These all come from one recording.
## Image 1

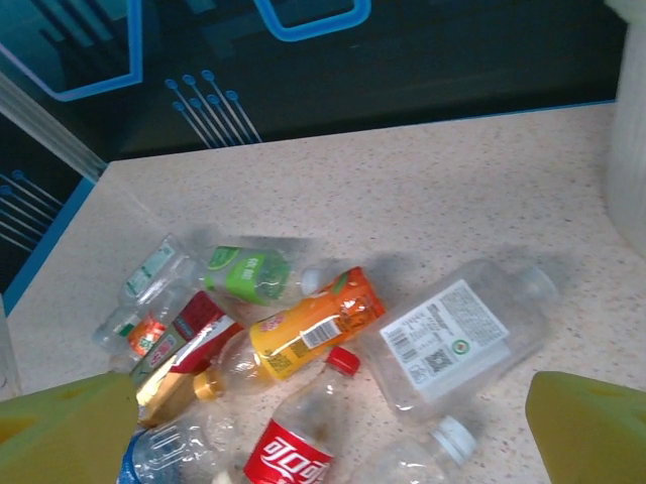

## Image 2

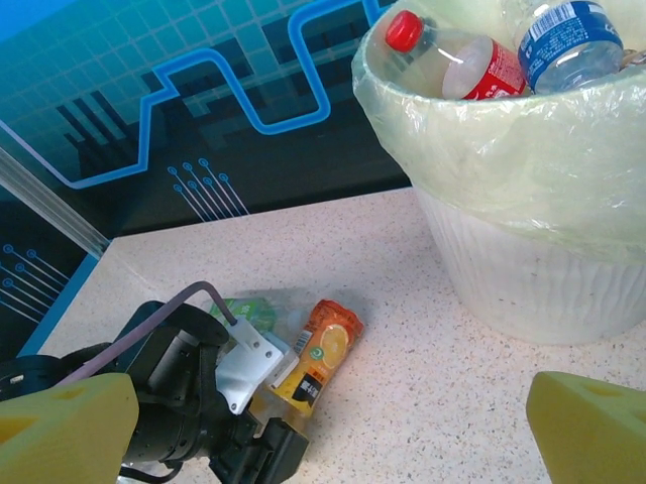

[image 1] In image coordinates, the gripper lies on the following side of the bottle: left.
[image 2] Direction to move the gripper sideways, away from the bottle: left.
